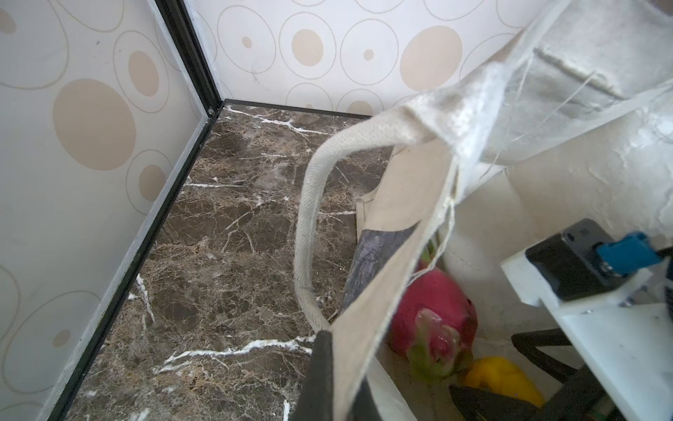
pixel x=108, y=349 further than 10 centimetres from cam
Yes.
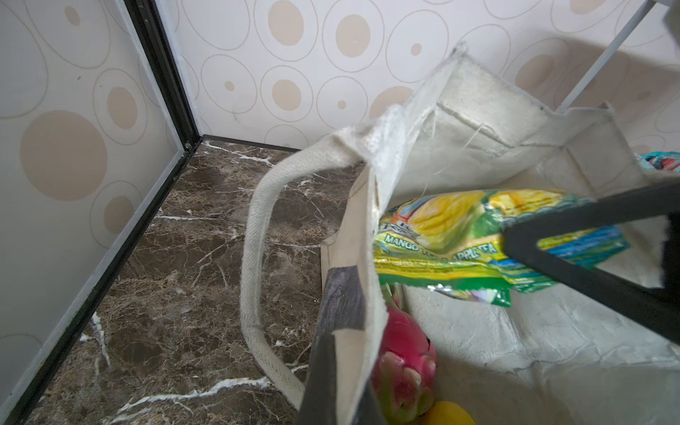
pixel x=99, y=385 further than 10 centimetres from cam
Yes.
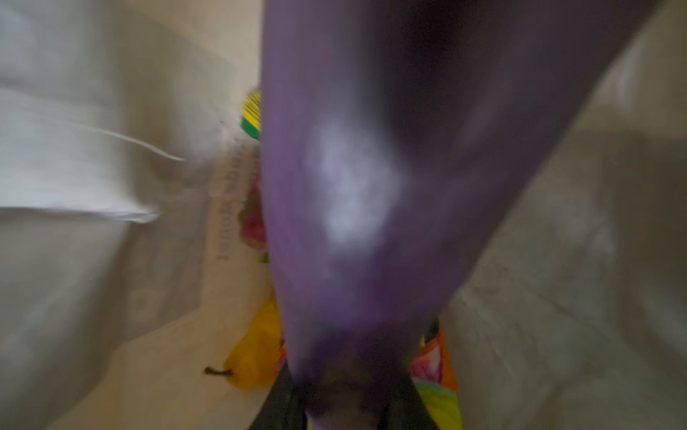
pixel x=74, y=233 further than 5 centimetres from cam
Yes.
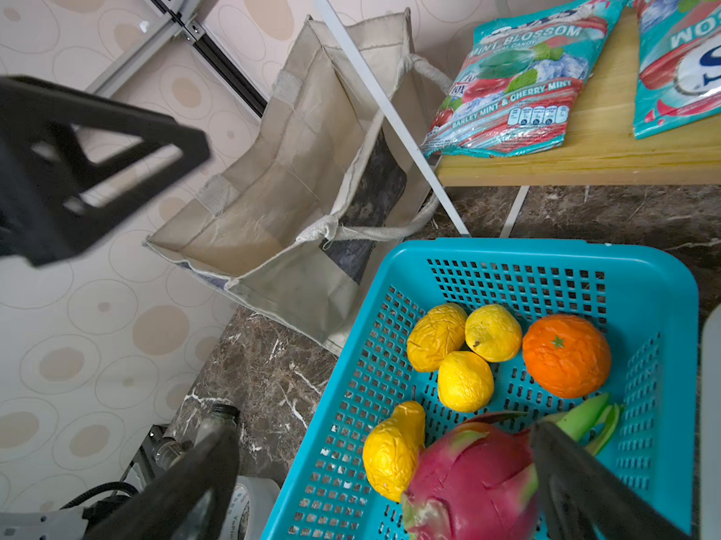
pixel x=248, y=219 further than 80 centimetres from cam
No.
